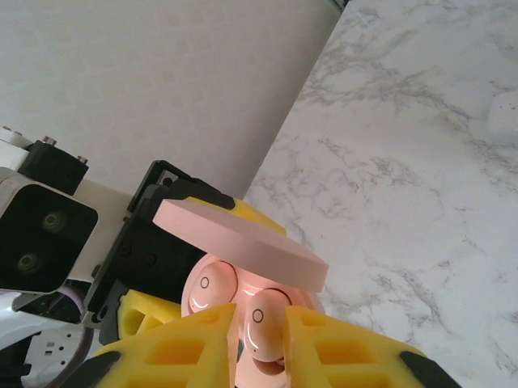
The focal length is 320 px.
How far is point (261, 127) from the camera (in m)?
0.793
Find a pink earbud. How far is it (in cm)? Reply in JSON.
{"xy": [265, 309], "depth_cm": 9.8}
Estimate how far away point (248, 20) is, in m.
0.692
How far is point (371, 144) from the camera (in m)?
0.534
